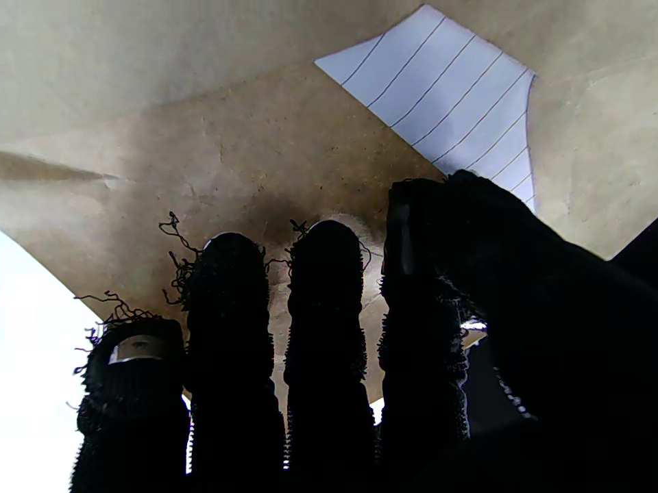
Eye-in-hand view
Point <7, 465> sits 0.412 m from the camera.
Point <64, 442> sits 0.440 m from the camera.
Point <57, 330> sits 0.398 m from the camera.
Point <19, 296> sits 0.368 m from the camera.
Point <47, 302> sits 0.385 m from the camera.
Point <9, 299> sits 0.364 m from the camera.
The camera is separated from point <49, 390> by 0.412 m.
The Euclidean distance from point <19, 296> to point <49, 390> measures 0.121 m.
